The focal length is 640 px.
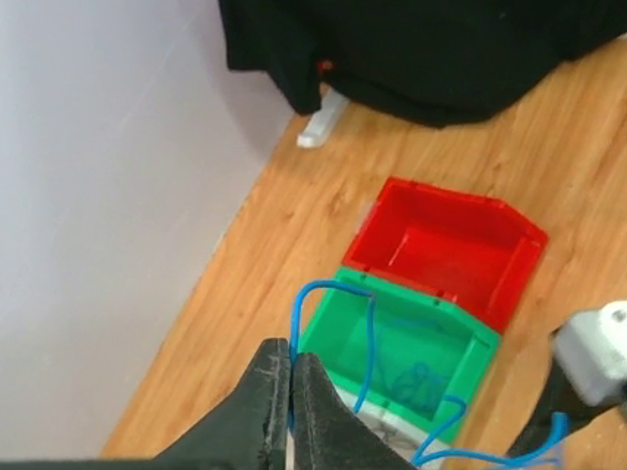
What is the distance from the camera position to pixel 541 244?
665 mm

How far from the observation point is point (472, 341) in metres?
0.63

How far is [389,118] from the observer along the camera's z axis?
2.895 ft

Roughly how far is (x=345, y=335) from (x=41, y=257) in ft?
1.16

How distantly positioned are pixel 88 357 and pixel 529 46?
0.65 metres

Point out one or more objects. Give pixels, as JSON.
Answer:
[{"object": "thin blue bendy cable", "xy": [372, 338]}]

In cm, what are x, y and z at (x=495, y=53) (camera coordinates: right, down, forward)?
(21.0, -20.9, 75.6)

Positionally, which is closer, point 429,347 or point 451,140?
point 429,347

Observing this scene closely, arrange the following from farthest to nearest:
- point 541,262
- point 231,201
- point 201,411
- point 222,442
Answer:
point 231,201 → point 201,411 → point 541,262 → point 222,442

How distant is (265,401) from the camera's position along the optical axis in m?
0.10

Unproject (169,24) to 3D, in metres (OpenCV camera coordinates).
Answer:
(-0.171, -0.248, 0.760)

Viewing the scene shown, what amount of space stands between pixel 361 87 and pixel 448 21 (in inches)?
6.12

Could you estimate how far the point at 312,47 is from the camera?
0.75 m

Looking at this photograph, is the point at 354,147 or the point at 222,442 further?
the point at 354,147

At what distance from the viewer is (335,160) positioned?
0.89 metres

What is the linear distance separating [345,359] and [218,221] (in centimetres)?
29.2

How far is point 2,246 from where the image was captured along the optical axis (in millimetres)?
654

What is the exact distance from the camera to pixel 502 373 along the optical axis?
0.65 metres
